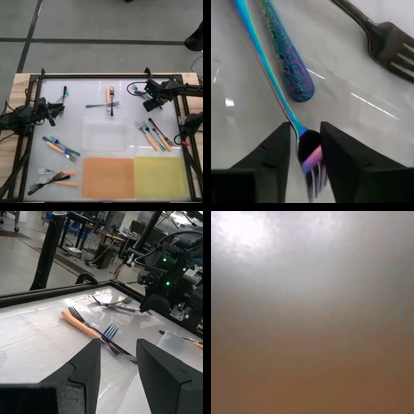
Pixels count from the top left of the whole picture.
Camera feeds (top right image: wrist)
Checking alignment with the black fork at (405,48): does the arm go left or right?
Right
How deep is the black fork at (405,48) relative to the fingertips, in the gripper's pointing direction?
Roughly 4.0 centimeters
